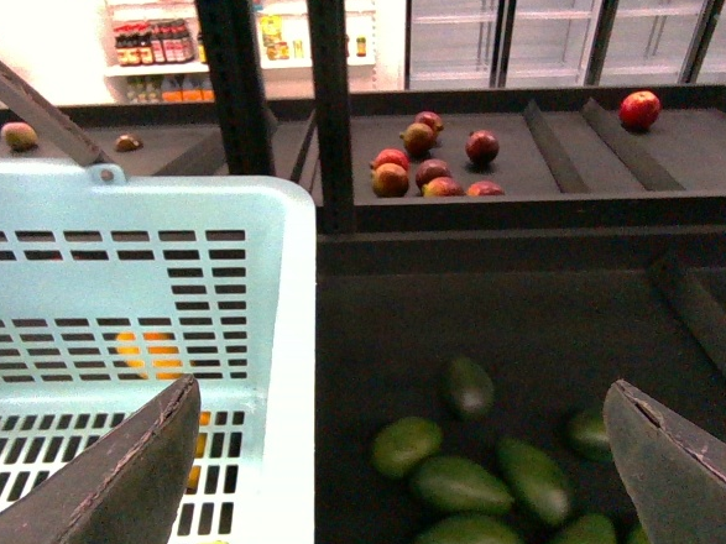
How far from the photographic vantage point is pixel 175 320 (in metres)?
0.354

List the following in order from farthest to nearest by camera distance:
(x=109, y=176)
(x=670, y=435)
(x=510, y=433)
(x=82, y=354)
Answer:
(x=510, y=433) → (x=82, y=354) → (x=109, y=176) → (x=670, y=435)

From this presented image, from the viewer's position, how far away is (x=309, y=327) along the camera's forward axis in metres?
0.228

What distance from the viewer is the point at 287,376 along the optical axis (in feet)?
0.683

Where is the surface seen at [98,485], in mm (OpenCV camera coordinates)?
(-37, 30, 68)

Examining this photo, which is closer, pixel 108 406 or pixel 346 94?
pixel 108 406

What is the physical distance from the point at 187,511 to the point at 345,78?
21.27 inches

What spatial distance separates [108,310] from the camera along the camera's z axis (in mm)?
346

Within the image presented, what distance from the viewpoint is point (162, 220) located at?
0.304 meters

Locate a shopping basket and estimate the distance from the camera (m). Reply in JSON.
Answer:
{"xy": [126, 216], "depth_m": 0.301}

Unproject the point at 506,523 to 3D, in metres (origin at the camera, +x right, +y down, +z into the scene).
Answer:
(0.134, 0.236, 0.453)

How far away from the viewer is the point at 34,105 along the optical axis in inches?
10.04

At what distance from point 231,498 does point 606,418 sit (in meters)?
0.329

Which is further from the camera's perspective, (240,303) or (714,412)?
(714,412)

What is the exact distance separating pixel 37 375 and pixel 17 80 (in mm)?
237

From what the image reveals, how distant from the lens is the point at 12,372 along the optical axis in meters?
0.384

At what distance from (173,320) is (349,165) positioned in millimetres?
409

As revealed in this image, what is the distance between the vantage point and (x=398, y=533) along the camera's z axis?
45.7 centimetres
